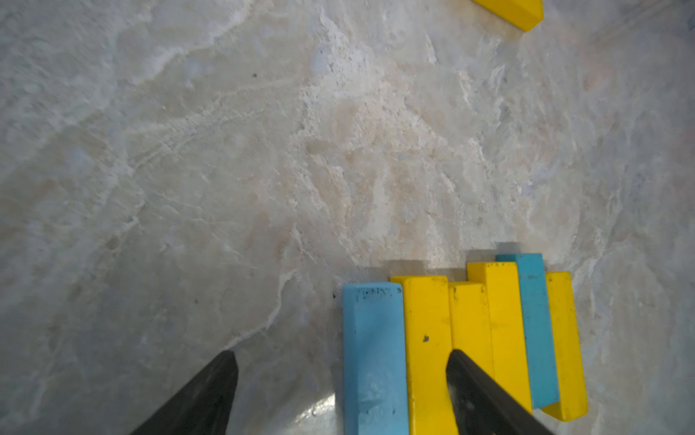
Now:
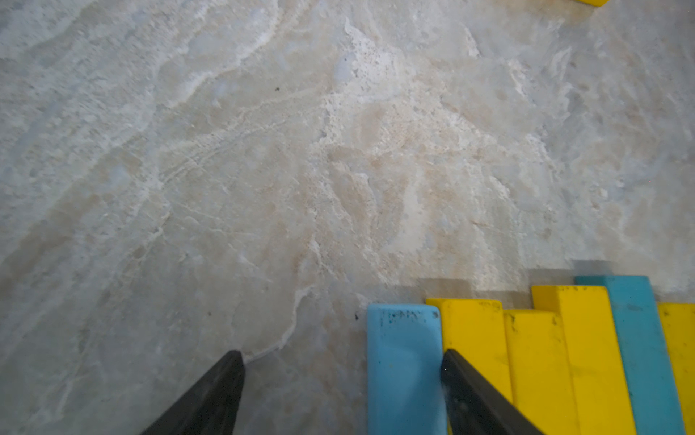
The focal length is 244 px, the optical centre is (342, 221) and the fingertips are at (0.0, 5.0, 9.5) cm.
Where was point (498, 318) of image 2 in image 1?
[444, 290]
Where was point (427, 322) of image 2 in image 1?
[393, 296]
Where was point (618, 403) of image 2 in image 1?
[517, 345]
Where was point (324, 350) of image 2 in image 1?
[306, 326]
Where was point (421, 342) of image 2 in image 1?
[387, 313]
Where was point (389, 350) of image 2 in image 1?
[363, 321]
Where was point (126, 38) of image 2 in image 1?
out of view
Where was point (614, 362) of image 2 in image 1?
[517, 316]
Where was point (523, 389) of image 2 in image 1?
[459, 341]
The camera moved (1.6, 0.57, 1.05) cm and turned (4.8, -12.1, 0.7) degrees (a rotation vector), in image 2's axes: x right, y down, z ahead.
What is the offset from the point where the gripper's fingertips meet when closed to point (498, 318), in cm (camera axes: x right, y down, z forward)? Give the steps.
In image 1: (444, 290)
Lens distortion: small
With the camera's turn undone = (444, 290) rotated by (-4.8, 12.1, -0.7) degrees = (517, 321)
Disparity in x = 517 - 498 = 19 px
Pixels from centre = 517 - 342 = 175 px
Depth = (focal length * move right - pixels from centre * move ahead) / disparity = (244 * 1.6 - 175 * 1.05) / 19 = (390.4 - 183.75) / 19 = 206.65 / 19 = 10.9 cm
Right of the camera: about 7.0 cm
Down from the camera: about 4.0 cm
From the fingertips = (right, down, depth) - fingertips = (7.0, 4.0, 10.9) - (0.0, 5.0, 9.5) = (7.0, -1.0, 1.4) cm
If I closed now, would that point be between the fingertips? no
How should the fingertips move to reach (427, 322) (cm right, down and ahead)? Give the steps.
In image 1: (393, 296)
Lens distortion: small
With the camera's turn undone = (393, 296) rotated by (-4.8, 12.1, -0.7) degrees = (454, 324)
Disparity in x = 454 - 427 = 27 px
Pixels from centre = 454 - 342 = 112 px
Depth = (focal length * move right - pixels from centre * move ahead) / disparity = (244 * 1.6 - 112 * 1.05) / 27 = (390.4 - 117.6) / 27 = 272.8 / 27 = 10.1 cm
Right of the camera: about 3.5 cm
Down from the camera: about 3.9 cm
From the fingertips = (right, down, depth) - fingertips = (3.5, 3.9, 10.1) - (0.0, 5.0, 9.5) = (3.5, -1.1, 0.6) cm
If I closed now, would that point be between the fingertips? maybe
